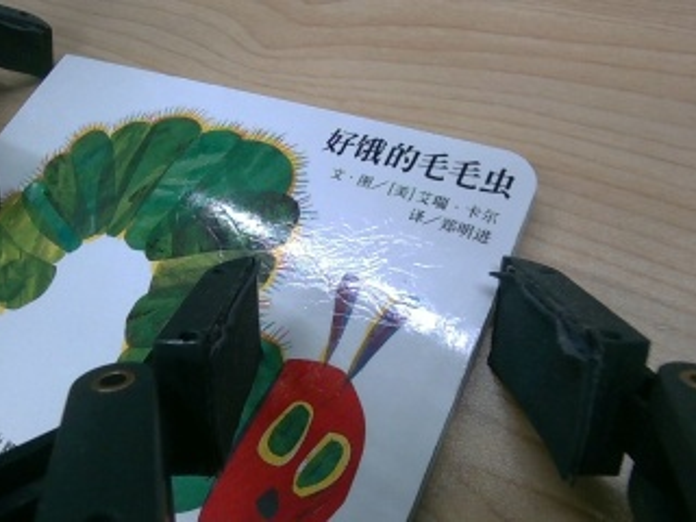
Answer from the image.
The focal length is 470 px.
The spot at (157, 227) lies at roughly 132 mm from the camera.
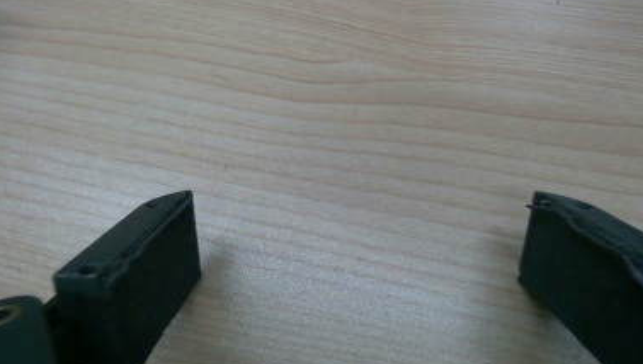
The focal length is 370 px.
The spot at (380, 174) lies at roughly 113 mm from the camera.
